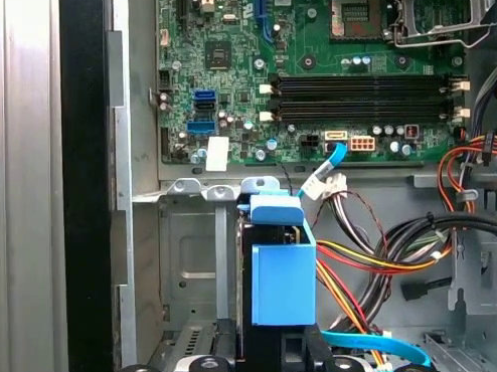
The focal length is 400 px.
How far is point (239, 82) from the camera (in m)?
0.317
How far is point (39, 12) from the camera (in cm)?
33.9
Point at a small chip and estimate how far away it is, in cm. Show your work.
Location: (217, 49)
Edges: (218, 41), (218, 69)
Apparent size = 69 - 41 = 28 px
True size: about 2.3 cm
Depth = focal length * true size / apparent size = 400 * 2.3 / 28 = 32.9 cm
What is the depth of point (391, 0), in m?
0.312
